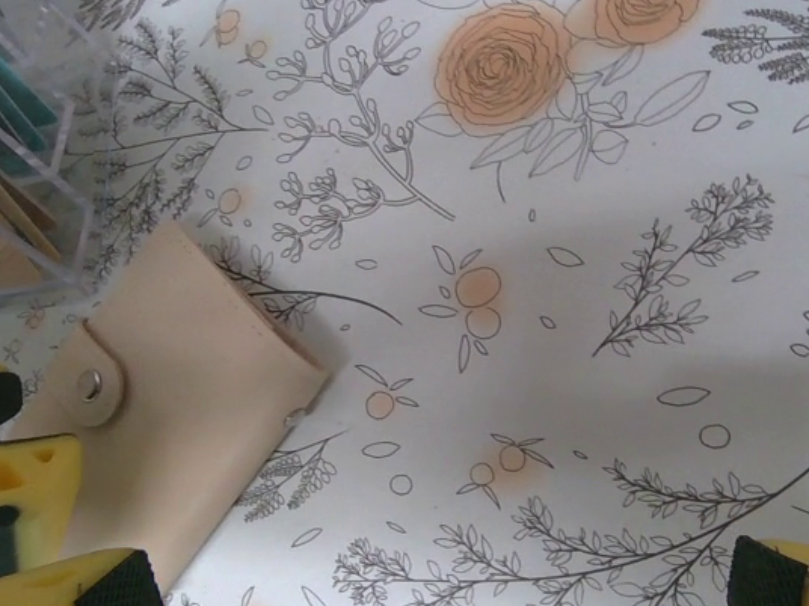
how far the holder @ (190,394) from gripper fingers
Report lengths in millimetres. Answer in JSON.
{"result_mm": 108}
